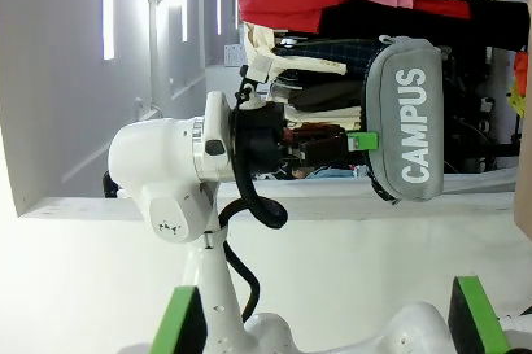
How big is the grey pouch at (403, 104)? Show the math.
Real size ≈ 20.7 cm
Edges: (403, 38), (403, 199)
Size in the image = 199 − 38 = 161 px
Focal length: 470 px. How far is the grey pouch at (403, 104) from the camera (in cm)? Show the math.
Depth = focal length × real size ÷ size in the image = 470 × 20.7 ÷ 161 = 60.4 cm
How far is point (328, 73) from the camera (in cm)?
181.7
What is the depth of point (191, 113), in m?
5.076
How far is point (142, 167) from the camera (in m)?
0.571
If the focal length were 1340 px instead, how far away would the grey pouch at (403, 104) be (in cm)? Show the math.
Depth = focal length × real size ÷ size in the image = 1340 × 20.7 ÷ 161 = 172.3 cm
